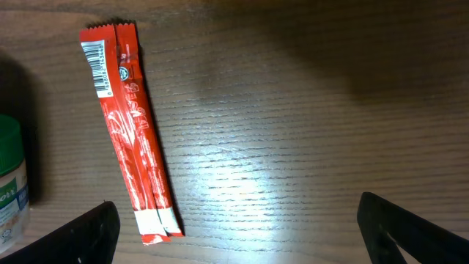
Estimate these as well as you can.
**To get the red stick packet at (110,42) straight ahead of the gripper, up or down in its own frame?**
The gripper should go up.

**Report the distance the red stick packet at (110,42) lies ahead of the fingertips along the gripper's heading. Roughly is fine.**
7 cm ahead.

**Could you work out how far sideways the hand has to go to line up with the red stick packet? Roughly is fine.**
Best guess: 7 cm to the left.

